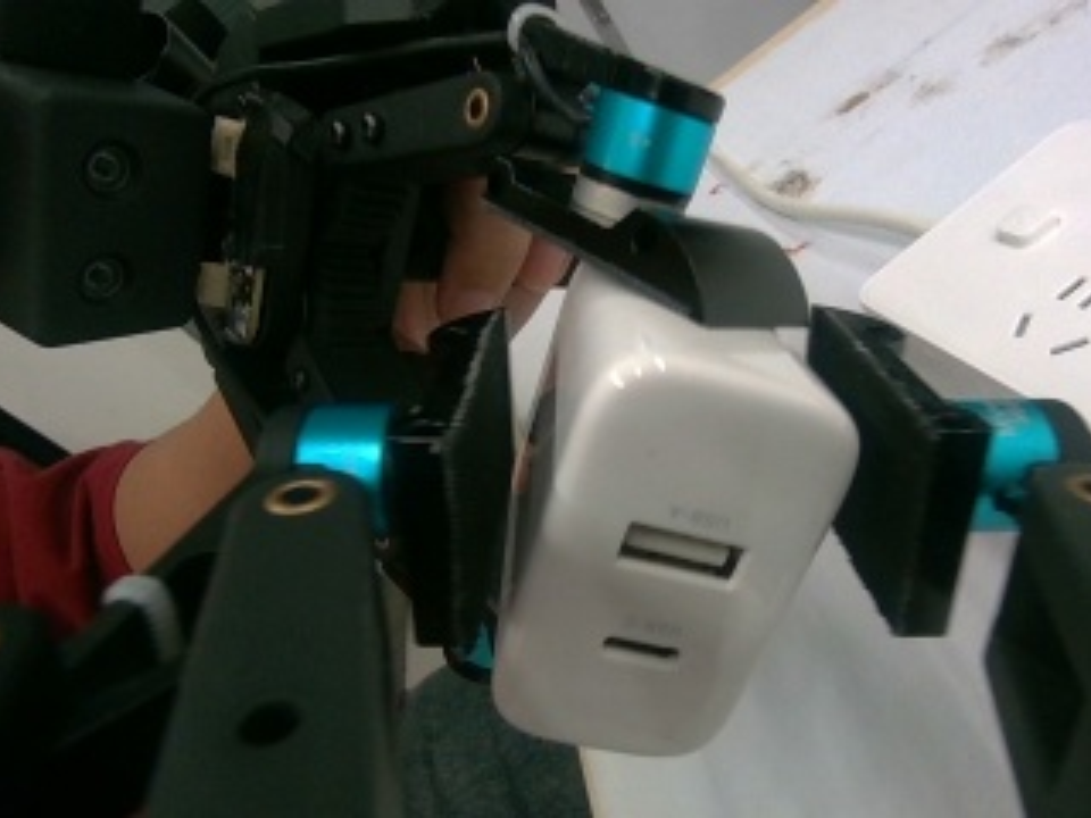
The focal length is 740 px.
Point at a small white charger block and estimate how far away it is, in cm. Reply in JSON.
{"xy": [686, 458], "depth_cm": 8.1}
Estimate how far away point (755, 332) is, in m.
0.097
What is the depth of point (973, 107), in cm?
30.8
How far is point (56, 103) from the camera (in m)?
0.118
